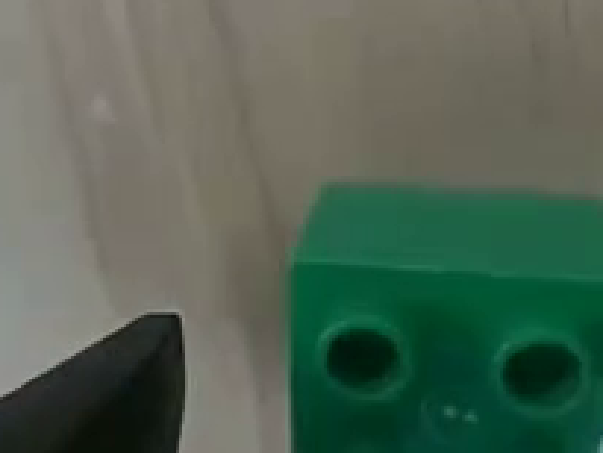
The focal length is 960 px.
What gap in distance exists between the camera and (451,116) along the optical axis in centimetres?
9.9

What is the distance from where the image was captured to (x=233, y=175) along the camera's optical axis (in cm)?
10.6

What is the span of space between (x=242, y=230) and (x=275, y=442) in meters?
0.029

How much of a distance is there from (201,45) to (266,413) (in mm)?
46

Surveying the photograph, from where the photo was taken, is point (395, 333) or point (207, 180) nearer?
point (395, 333)

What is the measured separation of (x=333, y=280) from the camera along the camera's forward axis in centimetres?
8.8

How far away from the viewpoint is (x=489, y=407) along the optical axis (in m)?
0.089

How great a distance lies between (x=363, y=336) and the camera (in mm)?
89

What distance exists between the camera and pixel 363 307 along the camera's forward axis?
88mm

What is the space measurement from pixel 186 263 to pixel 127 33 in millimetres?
27

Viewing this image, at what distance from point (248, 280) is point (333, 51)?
29mm

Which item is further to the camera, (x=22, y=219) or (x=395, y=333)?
(x=22, y=219)

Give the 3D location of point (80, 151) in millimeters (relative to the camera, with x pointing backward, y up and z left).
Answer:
(-108, 8, 24)

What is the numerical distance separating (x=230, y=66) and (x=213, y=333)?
0.033 m

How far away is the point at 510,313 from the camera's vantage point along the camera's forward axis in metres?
0.086

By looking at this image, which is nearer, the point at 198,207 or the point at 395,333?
the point at 395,333

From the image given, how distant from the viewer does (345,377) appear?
3.52 inches

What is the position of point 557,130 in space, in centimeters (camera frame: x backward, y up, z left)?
(-9.8, 1.0, -2.7)

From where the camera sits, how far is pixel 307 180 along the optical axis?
105 mm

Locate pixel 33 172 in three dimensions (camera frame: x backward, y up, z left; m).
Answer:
(-0.110, 0.006, 0.030)
